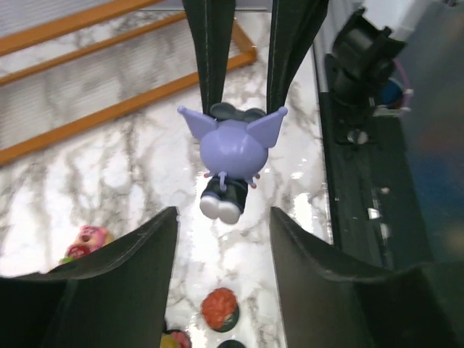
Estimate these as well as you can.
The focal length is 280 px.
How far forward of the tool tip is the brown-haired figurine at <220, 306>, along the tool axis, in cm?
1.2cm

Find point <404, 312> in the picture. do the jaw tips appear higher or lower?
higher

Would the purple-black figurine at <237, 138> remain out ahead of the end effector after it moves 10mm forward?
yes

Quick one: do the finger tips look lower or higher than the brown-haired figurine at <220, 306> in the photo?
higher

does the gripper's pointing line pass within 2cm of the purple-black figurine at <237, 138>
no

